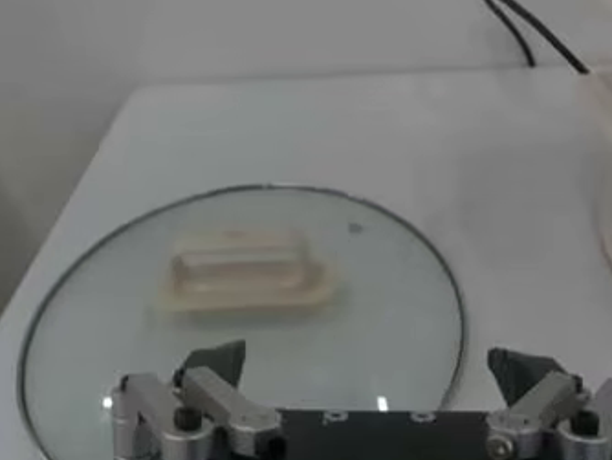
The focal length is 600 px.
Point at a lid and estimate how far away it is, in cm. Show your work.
Pixel: (294, 270)
Edges: (20, 402), (442, 259)
Size in the image = sqrt((442 - 20)^2 + (402 - 259)^2) = 446 px
True size: about 28.5 cm
Distance from the camera = focal length * true size / size in the image = 600 * 28.5 / 446 = 38.3 cm
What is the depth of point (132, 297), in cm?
41.3
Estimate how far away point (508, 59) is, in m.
0.688
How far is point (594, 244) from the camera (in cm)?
45.0
